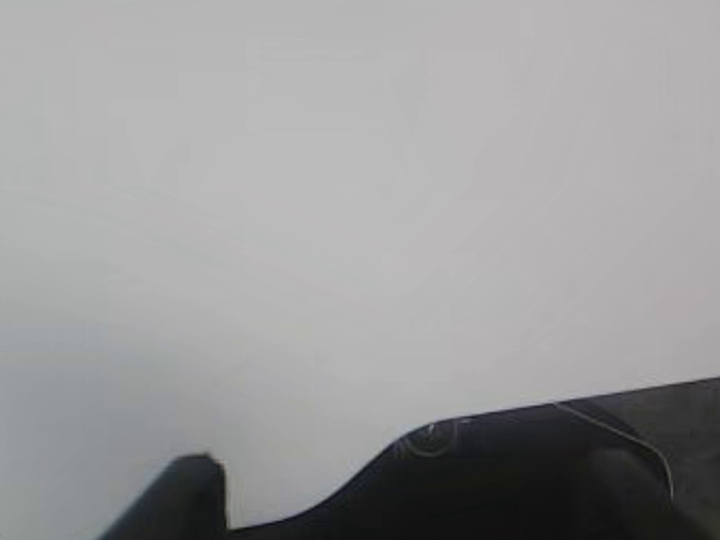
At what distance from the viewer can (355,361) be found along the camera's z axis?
0.358 meters

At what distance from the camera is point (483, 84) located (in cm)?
36.6

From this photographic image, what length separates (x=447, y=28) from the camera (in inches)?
14.25

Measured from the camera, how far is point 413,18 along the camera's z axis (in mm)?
359

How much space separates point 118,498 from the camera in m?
0.340

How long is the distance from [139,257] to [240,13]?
0.086 m

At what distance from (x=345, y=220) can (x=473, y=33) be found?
0.080 m

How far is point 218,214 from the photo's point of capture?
345mm

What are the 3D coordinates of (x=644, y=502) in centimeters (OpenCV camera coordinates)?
(2.8, 2.3, 10.4)

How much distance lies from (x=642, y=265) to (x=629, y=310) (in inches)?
0.67

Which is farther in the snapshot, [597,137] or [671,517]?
[597,137]

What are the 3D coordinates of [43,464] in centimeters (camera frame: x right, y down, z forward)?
(-9.9, 6.1, 33.4)

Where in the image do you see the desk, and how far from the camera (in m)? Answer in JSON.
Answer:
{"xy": [385, 97], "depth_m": 0.358}

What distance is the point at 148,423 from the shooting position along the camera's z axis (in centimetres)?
34.2

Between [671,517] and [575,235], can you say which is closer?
[671,517]

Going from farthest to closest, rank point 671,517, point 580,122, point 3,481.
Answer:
point 580,122
point 3,481
point 671,517

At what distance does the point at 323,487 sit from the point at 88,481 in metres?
0.077

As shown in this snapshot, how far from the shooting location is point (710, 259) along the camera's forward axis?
39.0 centimetres
